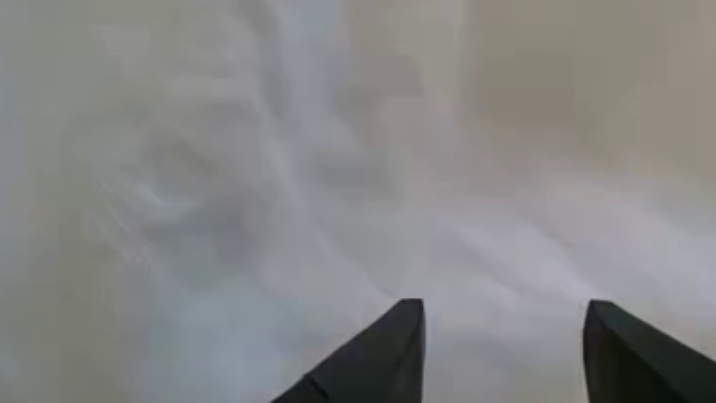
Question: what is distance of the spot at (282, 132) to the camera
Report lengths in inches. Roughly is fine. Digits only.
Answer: 6

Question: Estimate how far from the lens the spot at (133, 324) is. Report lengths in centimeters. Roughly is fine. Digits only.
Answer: 15

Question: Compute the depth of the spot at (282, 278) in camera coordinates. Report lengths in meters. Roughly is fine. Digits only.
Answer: 0.16

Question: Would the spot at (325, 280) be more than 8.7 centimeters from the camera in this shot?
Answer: yes

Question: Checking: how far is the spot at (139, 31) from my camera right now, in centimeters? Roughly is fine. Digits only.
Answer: 15

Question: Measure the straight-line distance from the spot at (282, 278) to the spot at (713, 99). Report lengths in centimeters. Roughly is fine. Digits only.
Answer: 14

